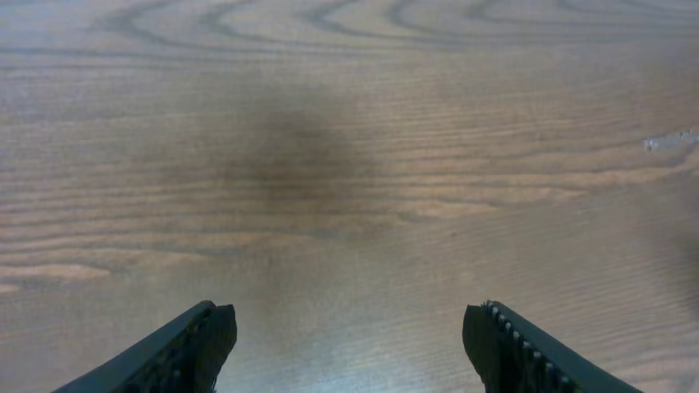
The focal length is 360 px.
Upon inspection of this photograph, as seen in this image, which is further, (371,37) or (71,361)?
(371,37)

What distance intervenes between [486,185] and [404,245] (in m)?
0.107

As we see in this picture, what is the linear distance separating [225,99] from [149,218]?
13.1 centimetres

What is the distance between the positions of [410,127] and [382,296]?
0.170 m

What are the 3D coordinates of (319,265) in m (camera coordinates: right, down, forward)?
(-0.028, 0.058, 0.301)

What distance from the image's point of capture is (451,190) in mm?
344

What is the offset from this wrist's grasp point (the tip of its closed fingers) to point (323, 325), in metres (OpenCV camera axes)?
(-0.022, 0.070, 0.191)

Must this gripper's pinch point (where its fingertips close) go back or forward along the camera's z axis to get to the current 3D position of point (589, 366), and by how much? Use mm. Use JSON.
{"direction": "back", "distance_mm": 34}

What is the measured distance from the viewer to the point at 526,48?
16.62 inches

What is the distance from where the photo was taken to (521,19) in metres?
0.438

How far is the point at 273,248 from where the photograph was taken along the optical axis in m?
0.300

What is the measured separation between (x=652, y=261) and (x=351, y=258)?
0.303 metres

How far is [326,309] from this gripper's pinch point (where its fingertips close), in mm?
205

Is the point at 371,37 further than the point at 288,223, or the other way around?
the point at 371,37

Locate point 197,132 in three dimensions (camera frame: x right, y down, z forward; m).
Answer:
(-0.143, -0.059, 0.326)

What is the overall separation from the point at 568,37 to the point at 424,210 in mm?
312

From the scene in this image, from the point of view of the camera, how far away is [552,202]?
355mm

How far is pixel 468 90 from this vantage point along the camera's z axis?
38.8 centimetres

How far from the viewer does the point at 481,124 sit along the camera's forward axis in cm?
37.5

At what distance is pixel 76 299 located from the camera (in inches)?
10.45

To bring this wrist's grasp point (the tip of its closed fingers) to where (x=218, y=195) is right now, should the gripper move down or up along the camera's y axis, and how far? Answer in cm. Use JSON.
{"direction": "up", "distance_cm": 3.5}

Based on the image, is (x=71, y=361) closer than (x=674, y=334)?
Yes

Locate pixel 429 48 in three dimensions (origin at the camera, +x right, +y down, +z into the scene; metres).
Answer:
(0.087, -0.168, 0.400)

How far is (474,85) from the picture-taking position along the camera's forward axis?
1.284 ft

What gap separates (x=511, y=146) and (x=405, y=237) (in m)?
0.157
